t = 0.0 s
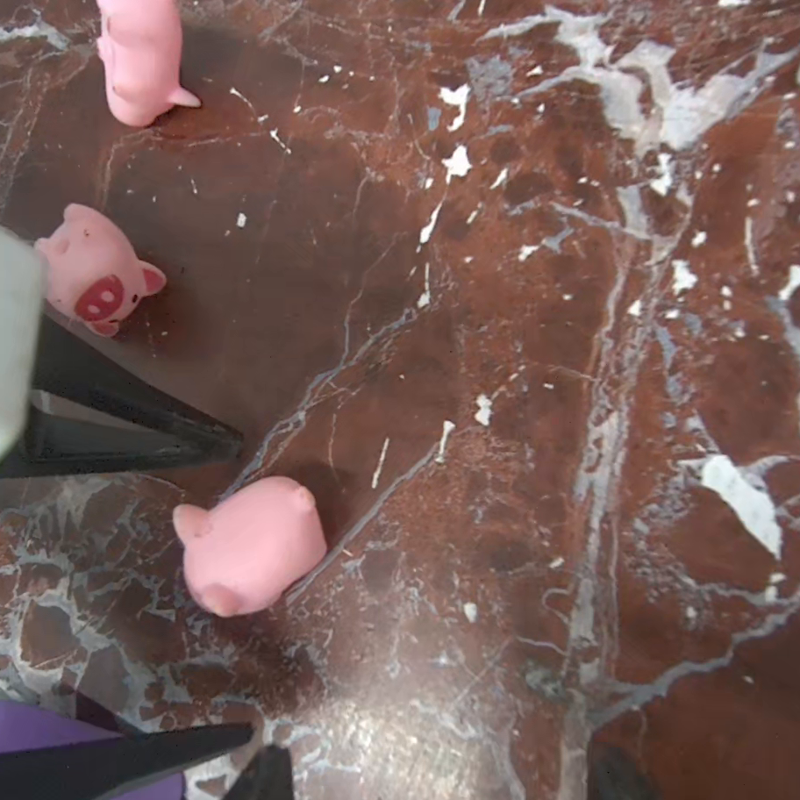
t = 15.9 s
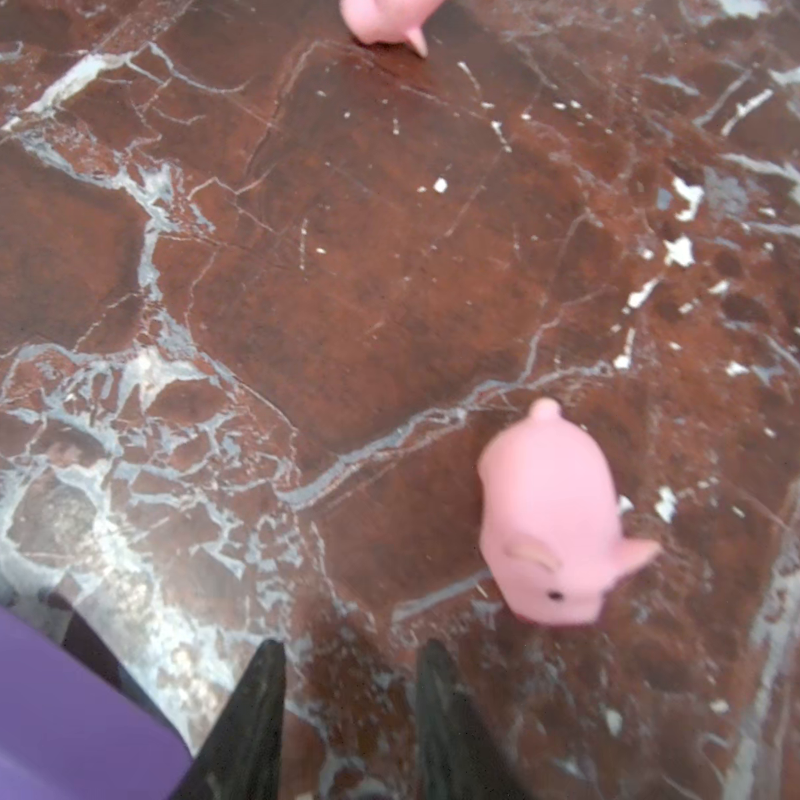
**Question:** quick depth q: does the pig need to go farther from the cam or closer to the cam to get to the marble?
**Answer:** farther

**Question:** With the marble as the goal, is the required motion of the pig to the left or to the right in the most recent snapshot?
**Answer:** left

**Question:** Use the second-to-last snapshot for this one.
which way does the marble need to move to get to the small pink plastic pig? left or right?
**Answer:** left

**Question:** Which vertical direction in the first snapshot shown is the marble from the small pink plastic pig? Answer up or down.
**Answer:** up

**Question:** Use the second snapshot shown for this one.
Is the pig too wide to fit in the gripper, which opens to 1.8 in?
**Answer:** no

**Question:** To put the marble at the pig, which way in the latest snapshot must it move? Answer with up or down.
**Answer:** down

